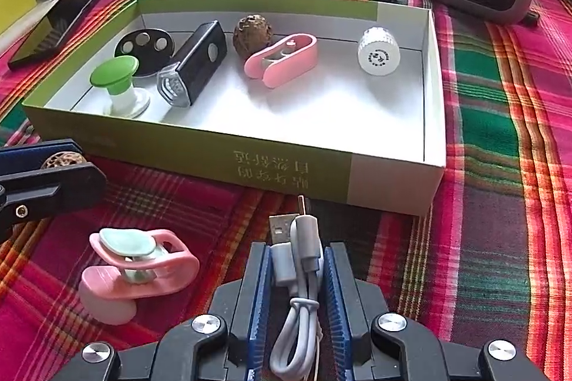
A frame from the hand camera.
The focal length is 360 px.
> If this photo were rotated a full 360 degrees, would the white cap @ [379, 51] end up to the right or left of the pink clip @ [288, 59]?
right
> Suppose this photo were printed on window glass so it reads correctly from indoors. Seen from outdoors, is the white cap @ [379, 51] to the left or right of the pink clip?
left
